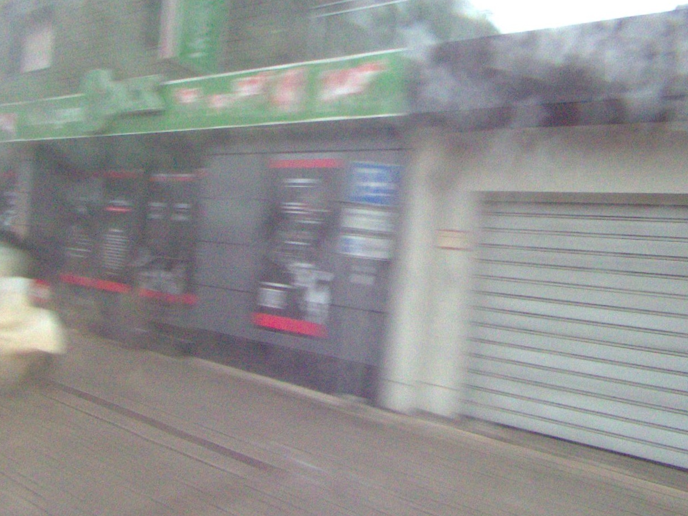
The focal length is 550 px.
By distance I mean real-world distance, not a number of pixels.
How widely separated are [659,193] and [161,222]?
7.43m

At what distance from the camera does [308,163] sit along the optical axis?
6732mm

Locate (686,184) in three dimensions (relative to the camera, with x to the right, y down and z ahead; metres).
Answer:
(2.99, -0.62, 4.66)

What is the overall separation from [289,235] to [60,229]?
621 cm

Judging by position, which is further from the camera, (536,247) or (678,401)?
(536,247)

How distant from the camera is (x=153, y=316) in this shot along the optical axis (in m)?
8.87

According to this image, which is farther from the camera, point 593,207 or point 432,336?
point 432,336

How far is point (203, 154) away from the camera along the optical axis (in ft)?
28.6

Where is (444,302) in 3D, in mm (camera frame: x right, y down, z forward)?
(1092, 463, 5900)

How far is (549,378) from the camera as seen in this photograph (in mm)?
5424

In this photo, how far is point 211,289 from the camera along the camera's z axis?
24.7 ft

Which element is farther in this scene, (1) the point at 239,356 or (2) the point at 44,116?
(2) the point at 44,116

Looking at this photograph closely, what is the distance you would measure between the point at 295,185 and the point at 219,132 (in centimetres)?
135

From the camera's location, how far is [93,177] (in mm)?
10541

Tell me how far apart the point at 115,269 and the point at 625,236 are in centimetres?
819

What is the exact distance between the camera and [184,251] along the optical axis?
29.3 feet

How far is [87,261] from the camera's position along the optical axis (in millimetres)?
10575

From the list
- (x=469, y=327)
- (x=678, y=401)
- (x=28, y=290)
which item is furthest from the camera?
(x=469, y=327)

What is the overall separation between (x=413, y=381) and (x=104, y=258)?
6.72 m

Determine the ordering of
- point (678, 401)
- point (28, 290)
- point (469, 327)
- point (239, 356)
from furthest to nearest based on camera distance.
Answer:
point (239, 356), point (469, 327), point (28, 290), point (678, 401)

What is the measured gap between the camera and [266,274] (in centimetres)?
699

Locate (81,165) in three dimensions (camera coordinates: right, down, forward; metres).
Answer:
(-4.95, -1.67, 10.94)

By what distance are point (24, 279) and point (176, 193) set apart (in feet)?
13.6
